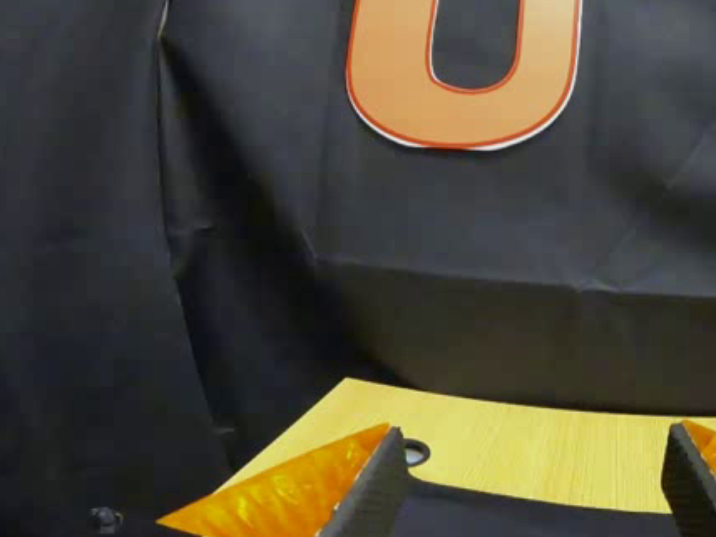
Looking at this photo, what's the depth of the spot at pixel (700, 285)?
449 mm
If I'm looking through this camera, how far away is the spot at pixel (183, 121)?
658 mm
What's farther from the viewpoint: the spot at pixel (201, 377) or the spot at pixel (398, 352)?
the spot at pixel (201, 377)
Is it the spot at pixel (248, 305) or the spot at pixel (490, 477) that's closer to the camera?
the spot at pixel (490, 477)
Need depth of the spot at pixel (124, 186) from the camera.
655 mm
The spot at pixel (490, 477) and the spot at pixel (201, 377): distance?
485 mm
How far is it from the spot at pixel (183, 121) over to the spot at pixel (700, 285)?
653 mm
